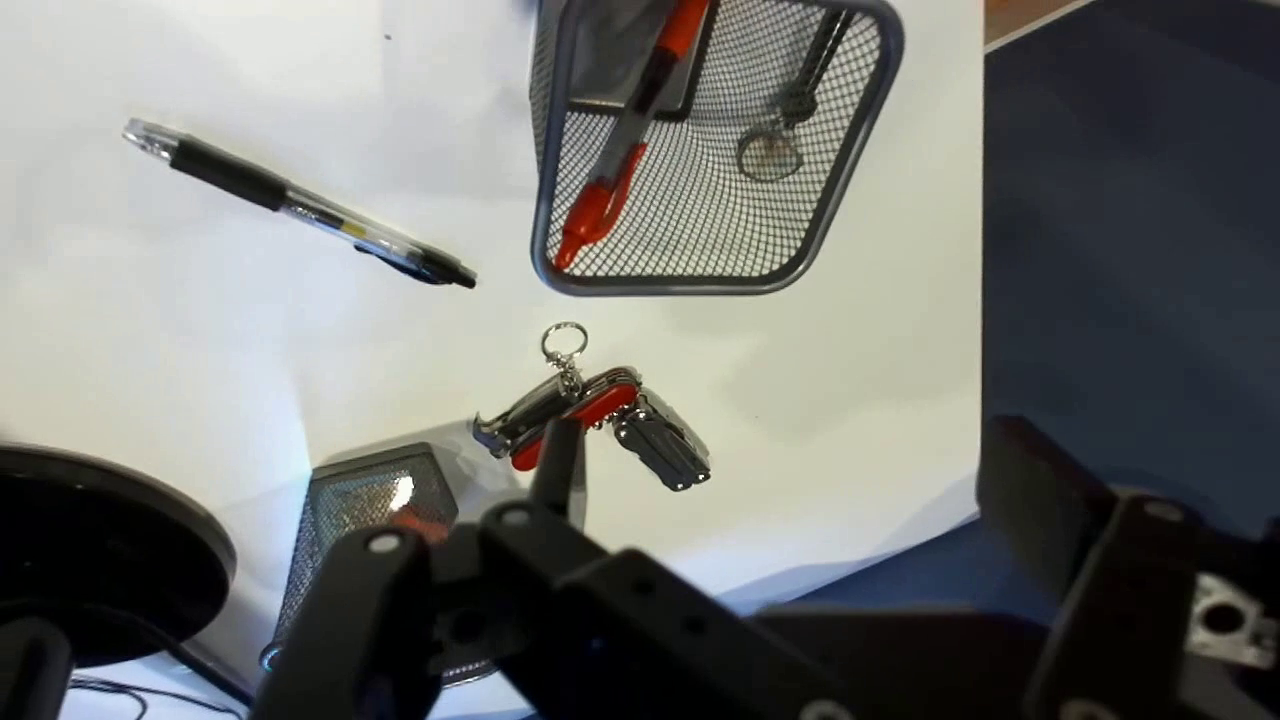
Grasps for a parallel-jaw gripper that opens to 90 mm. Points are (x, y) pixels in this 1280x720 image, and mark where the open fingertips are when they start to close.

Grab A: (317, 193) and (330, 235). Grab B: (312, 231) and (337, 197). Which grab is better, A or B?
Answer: B

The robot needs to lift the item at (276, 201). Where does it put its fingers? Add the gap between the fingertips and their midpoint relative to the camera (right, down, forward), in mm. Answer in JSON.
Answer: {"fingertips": [[311, 242], [345, 189]], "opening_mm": 31, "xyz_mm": [-135, -63, 312]}

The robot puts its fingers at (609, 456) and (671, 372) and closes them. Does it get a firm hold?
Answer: Yes

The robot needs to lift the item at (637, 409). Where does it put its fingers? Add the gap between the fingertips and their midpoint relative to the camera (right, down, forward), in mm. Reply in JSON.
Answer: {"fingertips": [[600, 441], [650, 361]], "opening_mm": 70, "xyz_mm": [-12, 23, 439]}

